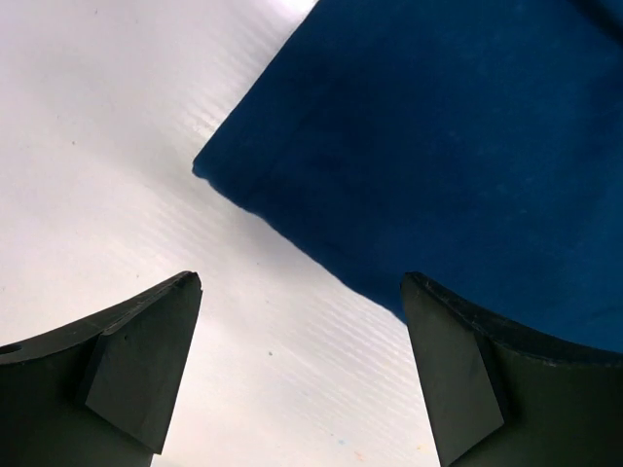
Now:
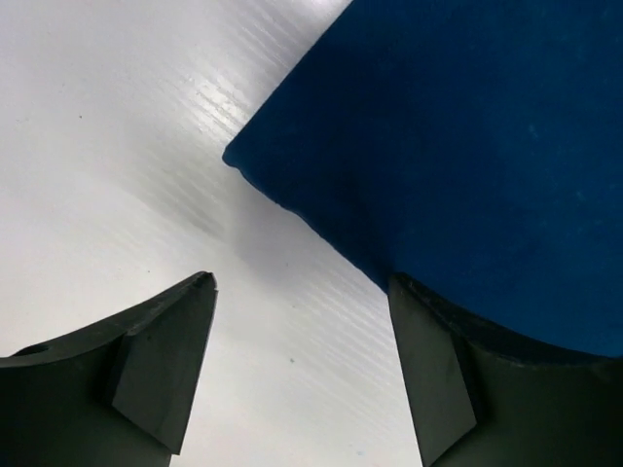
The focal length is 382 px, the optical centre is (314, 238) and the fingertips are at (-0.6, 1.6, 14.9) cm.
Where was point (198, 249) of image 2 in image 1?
[179, 253]
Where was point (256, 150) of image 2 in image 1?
[219, 161]
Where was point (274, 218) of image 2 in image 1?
[244, 223]
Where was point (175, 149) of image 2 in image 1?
[156, 164]
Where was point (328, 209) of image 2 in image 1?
[288, 213]
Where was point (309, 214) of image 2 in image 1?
[269, 217]
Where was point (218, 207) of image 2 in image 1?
[195, 216]
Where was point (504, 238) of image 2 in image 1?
[444, 229]
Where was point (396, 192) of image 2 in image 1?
[344, 194]
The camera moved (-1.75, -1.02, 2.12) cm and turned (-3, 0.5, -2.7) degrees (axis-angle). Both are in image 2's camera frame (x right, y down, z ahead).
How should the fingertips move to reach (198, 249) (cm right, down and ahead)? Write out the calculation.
Match in image 1: (179, 253)
Lens distortion: small
With the camera's turn undone = (179, 253) rotated by (3, -0.5, 2.7) degrees = (175, 227)
Shift in x = 175 - 198 = -23 px
Pixels from centre = 175 - 314 = -139 px
Depth = (focal length * move right - pixels from centre * move ahead) / shift = (382 * (-1.75) - (-139) * 2.12) / (-23) = (-668.5 - (-294.68)) / (-23) = -373.82 / (-23) = 16.3 cm
Right of the camera = (x - centre x) * depth / focal length = (198 - 314) * 16.3 / 382 = -4.9 cm
Down from the camera = (y - centre y) * depth / focal length = (249 - 238) * 16.3 / 382 = 0.5 cm
From the fingertips = (right, down, depth) - fingertips = (-4.9, 0.5, 16.3) - (-0.6, 1.6, 14.9) = (-4.3, -1.1, 1.4) cm
Between the fingers? no
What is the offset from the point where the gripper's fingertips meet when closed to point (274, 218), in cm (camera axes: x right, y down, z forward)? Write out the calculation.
Match in image 1: (244, 223)
Lens distortion: small
With the camera's turn undone = (244, 223) rotated by (3, -0.5, 2.7) degrees = (242, 199)
Shift in x = 242 - 274 = -32 px
Pixels from centre = 242 - 314 = -72 px
Depth = (focal length * move right - pixels from centre * move ahead) / shift = (382 * (-1.75) - (-72) * 2.12) / (-32) = (-668.5 - (-152.64)) / (-32) = -515.86 / (-32) = 16.1 cm
Right of the camera = (x - centre x) * depth / focal length = (274 - 314) * 16.1 / 382 = -1.7 cm
Down from the camera = (y - centre y) * depth / focal length = (218 - 238) * 16.1 / 382 = -0.8 cm
From the fingertips = (right, down, depth) - fingertips = (-1.7, -0.8, 16.1) - (-0.6, 1.6, 14.9) = (-1.1, -2.4, 1.2) cm
Between the fingers? no
